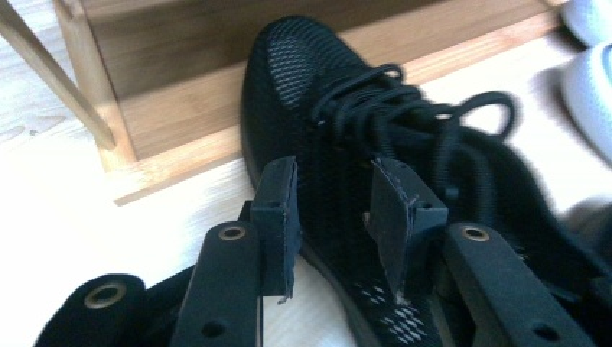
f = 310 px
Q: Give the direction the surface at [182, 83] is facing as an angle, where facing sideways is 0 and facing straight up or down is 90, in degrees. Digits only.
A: 89
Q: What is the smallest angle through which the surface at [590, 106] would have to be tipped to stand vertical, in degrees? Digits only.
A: 7
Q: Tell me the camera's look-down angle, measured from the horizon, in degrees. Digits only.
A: 62
